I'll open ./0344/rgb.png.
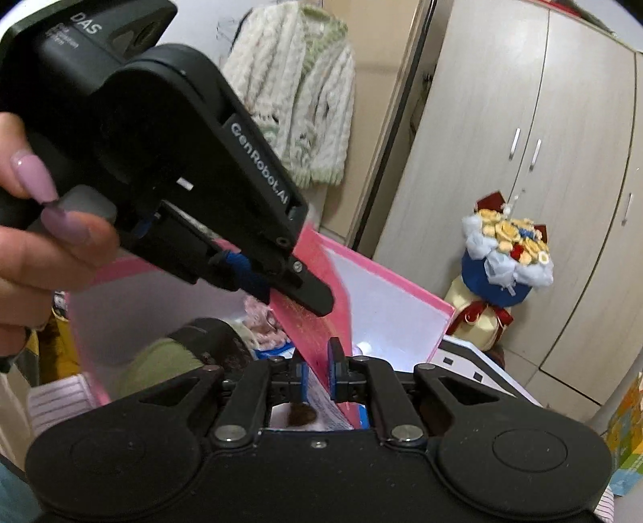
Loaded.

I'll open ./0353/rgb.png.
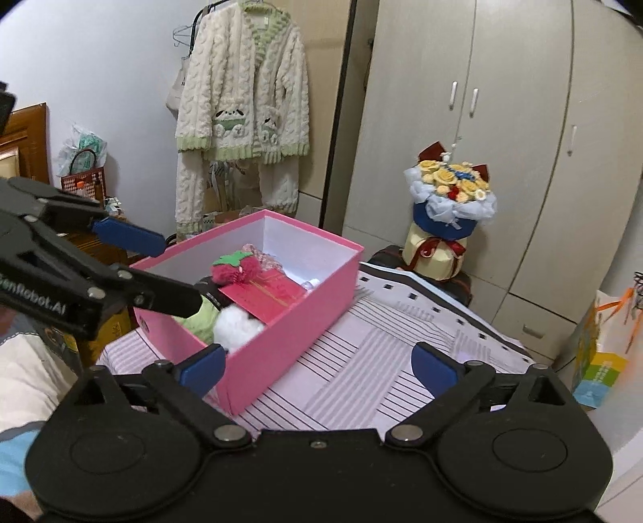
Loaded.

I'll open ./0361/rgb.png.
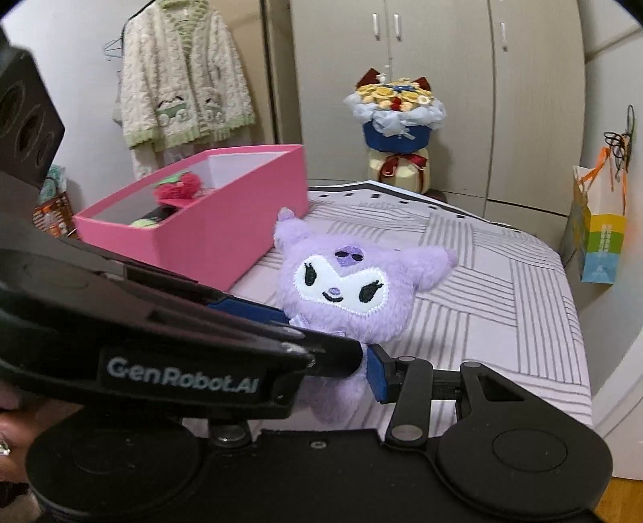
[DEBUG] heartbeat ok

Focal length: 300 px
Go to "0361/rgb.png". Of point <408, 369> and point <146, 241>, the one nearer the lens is point <408, 369>.
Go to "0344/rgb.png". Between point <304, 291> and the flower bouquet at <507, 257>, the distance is 59 cm.
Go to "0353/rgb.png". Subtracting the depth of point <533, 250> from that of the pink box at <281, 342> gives -52 cm.
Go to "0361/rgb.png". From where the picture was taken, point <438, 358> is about 23 cm away.
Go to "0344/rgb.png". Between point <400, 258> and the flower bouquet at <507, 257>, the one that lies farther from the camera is point <400, 258>.
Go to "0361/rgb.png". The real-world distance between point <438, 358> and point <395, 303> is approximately 13 cm.
